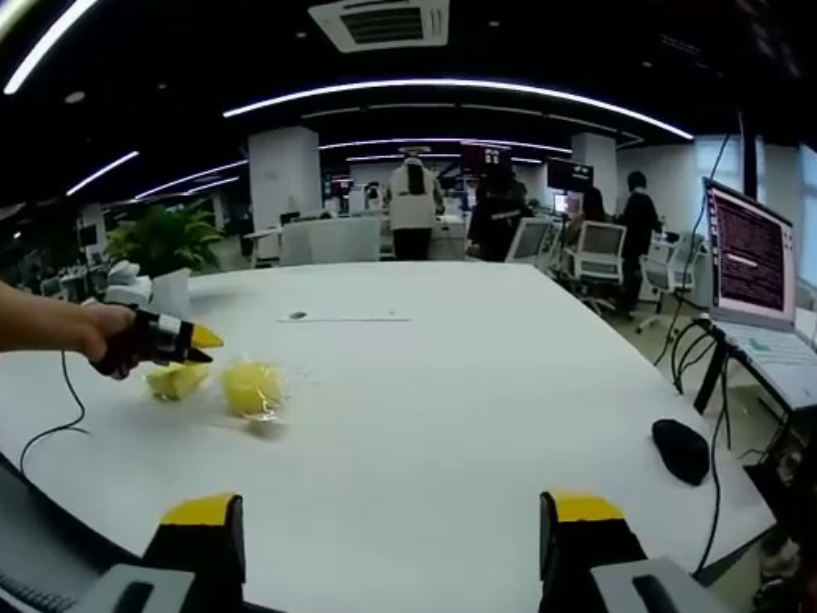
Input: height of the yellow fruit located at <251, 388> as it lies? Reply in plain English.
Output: It's 4.1cm tall.
